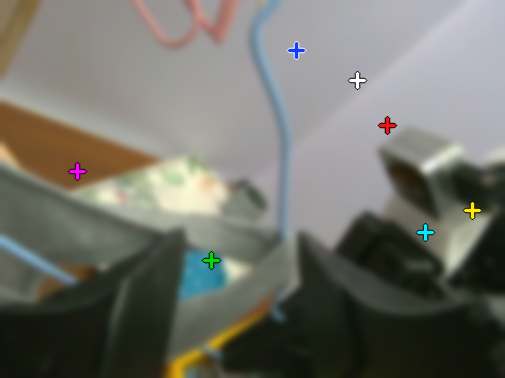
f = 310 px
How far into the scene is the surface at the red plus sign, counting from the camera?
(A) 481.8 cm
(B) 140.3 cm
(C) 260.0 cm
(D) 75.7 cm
(D)
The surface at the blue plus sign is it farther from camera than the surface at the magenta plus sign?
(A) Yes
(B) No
(A)
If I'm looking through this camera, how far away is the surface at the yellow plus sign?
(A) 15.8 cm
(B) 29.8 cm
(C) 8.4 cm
(A)
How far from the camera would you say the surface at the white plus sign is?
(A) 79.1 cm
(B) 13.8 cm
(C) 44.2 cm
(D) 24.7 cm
(A)
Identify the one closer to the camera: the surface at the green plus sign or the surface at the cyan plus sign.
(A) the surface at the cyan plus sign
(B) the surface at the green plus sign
(A)
